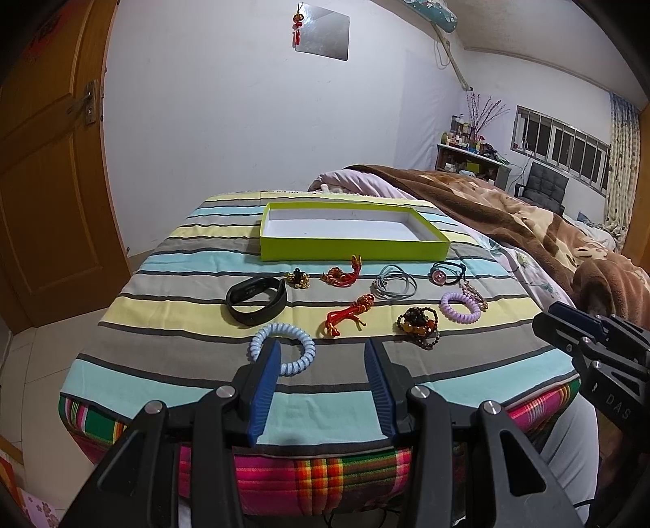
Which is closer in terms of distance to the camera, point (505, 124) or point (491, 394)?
point (491, 394)

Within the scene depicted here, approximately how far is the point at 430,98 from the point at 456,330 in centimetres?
247.1

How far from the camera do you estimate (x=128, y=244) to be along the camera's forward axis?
1.092 m

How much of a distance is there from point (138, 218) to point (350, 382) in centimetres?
140.4

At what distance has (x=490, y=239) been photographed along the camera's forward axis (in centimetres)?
54.7

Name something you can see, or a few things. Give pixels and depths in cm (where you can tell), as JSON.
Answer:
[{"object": "empty lime-green tray", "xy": [353, 248], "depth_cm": 32.6}, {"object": "light blue spiral tie", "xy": [283, 353]}, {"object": "black band", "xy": [256, 300]}, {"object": "striped cloth", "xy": [183, 357], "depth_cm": 18.6}, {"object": "amber bead bracelet", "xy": [419, 325]}, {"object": "purple spiral tie", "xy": [460, 307]}]

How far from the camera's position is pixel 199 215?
0.449m

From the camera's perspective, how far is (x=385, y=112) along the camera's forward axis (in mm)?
1580

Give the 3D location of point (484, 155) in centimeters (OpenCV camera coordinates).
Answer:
(161.6, -121.1, 184.9)

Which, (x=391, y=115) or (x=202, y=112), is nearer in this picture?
(x=202, y=112)

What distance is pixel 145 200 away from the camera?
104.3cm

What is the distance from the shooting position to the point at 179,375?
0.170 m

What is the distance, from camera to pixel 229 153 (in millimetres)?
1189

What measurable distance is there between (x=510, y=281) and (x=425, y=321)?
0.766ft

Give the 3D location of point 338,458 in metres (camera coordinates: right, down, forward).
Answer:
(0.011, 0.116, 0.131)

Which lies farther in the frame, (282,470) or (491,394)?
(491,394)

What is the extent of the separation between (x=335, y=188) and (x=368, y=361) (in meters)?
0.828

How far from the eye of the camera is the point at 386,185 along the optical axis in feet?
2.491
